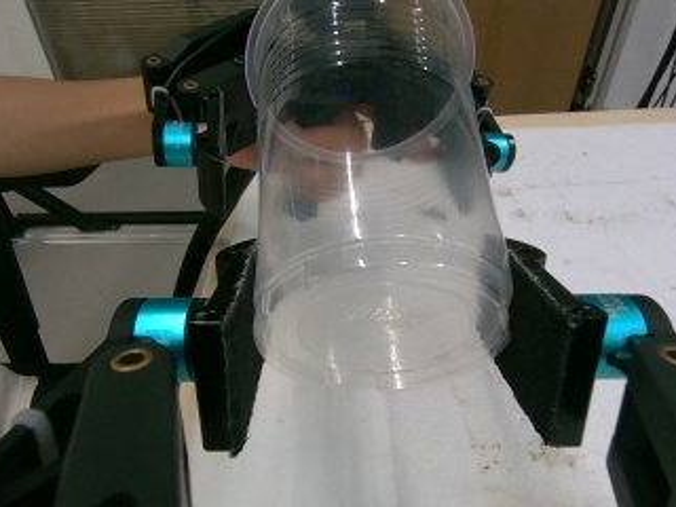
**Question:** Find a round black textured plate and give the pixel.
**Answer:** I can't tell, because I don't see any round black textured plate.

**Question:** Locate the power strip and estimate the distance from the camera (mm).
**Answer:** I don't see any power strip in this image.

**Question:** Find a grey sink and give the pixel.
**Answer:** No grey sink in view, so I can't say.

